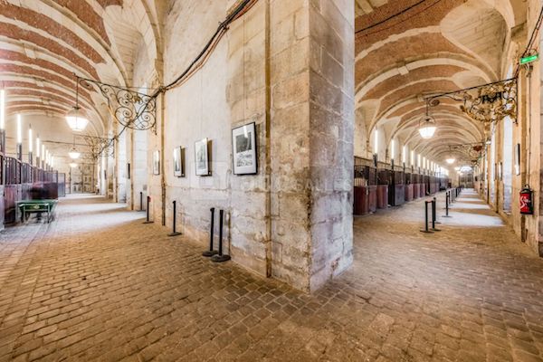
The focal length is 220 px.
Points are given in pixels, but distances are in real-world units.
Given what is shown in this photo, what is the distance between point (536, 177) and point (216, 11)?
23.5 feet

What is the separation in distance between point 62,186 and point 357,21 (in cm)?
2639

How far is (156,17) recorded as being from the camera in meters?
6.75

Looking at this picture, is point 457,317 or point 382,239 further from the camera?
point 382,239

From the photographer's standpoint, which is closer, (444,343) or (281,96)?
(444,343)

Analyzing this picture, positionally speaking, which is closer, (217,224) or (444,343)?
(444,343)

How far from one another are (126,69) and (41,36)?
3181 millimetres

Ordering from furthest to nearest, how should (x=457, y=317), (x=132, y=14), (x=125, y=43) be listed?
(x=125, y=43), (x=132, y=14), (x=457, y=317)

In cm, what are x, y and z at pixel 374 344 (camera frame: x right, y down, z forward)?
(88, 140, 186)

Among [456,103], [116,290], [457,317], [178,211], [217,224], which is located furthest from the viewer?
[456,103]

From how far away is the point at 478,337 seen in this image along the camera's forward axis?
1.95 m

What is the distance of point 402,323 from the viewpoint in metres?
2.14

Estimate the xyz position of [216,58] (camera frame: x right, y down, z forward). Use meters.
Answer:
(-1.12, -2.52, 4.47)

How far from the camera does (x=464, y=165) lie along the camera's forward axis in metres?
42.5

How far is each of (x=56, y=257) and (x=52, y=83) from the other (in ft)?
51.5

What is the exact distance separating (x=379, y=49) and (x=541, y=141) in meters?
6.55

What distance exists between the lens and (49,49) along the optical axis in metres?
10.0

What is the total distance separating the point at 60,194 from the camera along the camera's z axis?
19875 millimetres

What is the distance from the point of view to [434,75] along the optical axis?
10617 mm

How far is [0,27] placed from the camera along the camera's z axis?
8.55m

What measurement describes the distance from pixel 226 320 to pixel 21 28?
13.8 m

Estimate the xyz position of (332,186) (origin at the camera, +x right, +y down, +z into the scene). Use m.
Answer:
(0.88, 0.08, 3.14)

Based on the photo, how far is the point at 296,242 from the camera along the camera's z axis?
2822 millimetres
